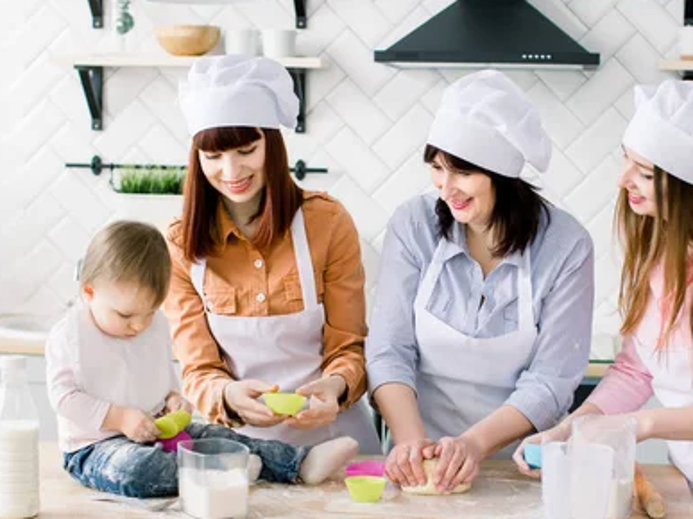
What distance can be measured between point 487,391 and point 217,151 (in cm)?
71

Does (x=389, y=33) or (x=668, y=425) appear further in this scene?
(x=389, y=33)

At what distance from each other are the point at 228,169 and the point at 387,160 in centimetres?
194

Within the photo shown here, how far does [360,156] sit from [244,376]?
5.94 feet

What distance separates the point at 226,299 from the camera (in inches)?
109

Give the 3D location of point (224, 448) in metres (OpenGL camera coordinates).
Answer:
(-0.20, -0.31, -2.24)

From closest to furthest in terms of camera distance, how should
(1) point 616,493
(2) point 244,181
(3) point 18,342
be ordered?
(1) point 616,493 → (2) point 244,181 → (3) point 18,342

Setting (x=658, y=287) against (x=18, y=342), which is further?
(x=18, y=342)

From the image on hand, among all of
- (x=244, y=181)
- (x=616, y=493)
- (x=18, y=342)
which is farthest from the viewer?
(x=18, y=342)

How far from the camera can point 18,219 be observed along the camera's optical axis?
4676 millimetres

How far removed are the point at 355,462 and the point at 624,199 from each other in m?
0.69

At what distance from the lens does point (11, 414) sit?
86.7 inches

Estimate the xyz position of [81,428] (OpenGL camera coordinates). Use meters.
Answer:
(-0.46, -0.29, -2.37)

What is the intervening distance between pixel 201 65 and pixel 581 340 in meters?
0.92

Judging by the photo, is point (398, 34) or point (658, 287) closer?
point (658, 287)

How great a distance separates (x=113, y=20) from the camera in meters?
4.55

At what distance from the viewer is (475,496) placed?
2357 millimetres

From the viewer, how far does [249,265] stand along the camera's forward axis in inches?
110

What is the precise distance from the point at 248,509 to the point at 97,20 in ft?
8.81

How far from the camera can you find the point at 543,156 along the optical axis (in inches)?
102

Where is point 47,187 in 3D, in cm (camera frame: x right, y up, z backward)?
(-101, 24, -466)

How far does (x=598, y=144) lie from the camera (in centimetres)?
444

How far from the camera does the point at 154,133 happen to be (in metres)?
4.59
